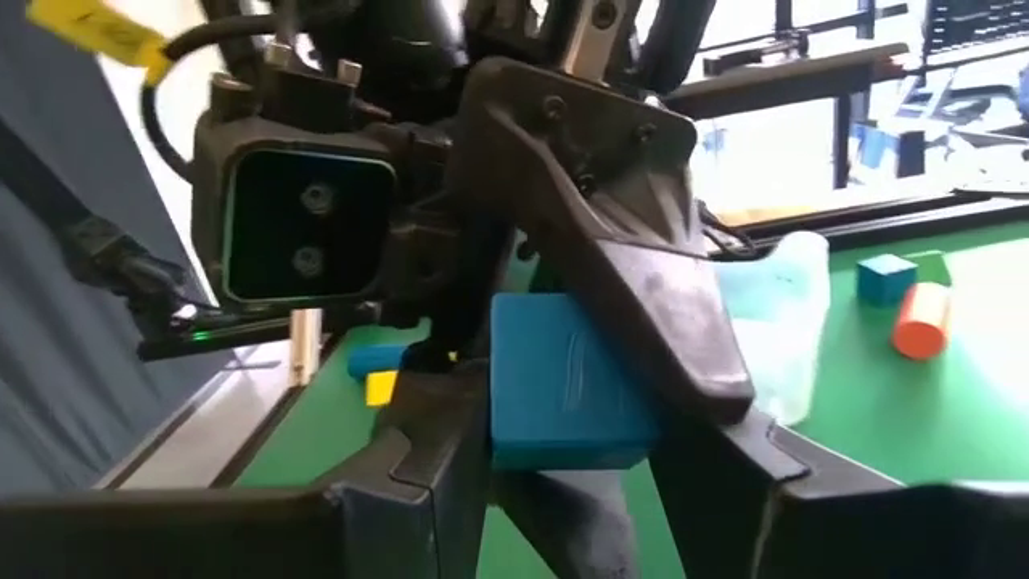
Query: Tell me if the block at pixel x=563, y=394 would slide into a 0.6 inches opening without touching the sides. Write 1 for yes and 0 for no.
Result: 0
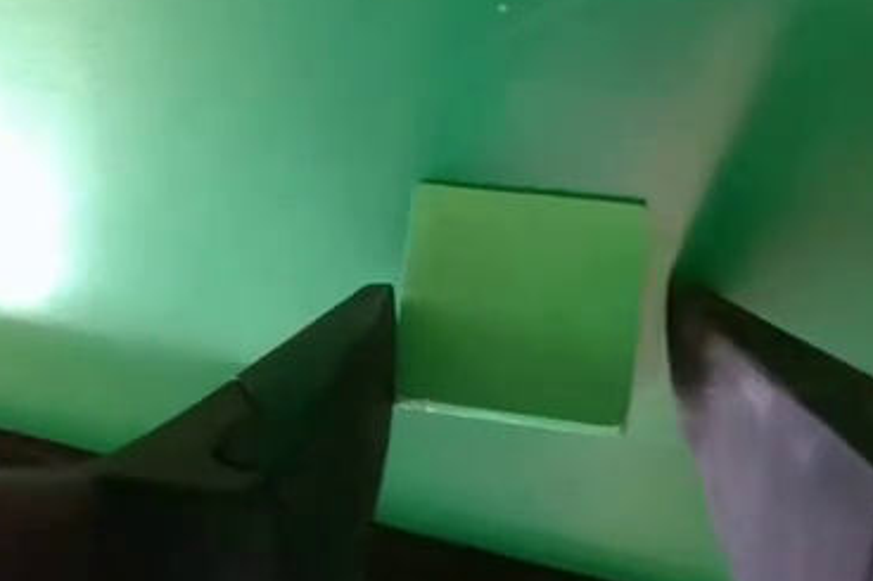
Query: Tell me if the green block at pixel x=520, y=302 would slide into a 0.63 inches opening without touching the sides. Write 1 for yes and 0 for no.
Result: 0
